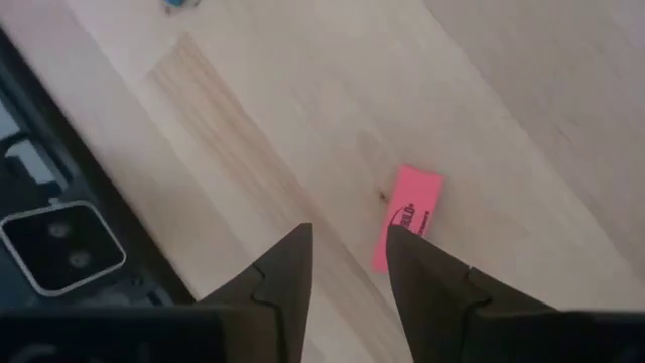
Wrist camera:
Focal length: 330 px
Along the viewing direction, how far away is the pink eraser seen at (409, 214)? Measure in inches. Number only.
5.7
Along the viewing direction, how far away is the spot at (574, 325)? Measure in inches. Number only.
1.5
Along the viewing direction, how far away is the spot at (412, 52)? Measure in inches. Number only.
5.5
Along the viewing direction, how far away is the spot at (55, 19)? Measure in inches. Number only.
7.3
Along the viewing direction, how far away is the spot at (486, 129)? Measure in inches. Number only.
5.4
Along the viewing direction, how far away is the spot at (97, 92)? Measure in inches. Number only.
7.3
